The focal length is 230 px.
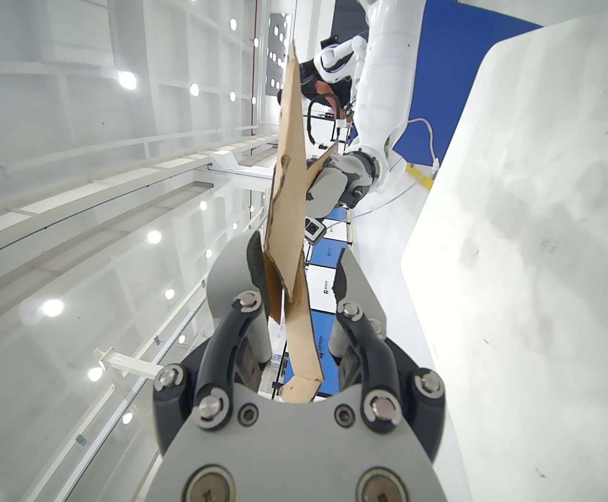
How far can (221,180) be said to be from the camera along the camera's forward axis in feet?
17.728

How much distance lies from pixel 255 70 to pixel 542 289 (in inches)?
319.63

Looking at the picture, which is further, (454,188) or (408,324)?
(408,324)

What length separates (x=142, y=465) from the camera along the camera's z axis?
368.0cm

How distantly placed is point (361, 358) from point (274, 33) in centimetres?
869.5

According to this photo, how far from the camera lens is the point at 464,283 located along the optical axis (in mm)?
429

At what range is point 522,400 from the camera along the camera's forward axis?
0.260m

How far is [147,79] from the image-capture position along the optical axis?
3567 mm

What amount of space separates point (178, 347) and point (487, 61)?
5532mm

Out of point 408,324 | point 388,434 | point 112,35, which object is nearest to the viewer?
point 388,434

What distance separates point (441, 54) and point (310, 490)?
1.289 metres

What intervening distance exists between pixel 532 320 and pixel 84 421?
4771mm

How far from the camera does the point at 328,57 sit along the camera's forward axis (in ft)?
6.129

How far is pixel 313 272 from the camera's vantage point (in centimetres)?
495.5

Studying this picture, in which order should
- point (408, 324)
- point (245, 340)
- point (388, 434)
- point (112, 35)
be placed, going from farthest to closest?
point (112, 35)
point (408, 324)
point (245, 340)
point (388, 434)

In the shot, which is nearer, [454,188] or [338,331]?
[338,331]

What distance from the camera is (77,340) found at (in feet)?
10.245

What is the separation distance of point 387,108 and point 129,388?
4680mm

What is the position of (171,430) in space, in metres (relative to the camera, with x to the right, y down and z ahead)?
(-0.035, 0.049, 0.061)

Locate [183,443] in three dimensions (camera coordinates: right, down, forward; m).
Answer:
(-0.028, 0.045, 0.053)

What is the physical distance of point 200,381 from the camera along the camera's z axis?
0.067 m

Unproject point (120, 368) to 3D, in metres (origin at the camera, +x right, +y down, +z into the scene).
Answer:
(-2.484, 1.568, 3.087)
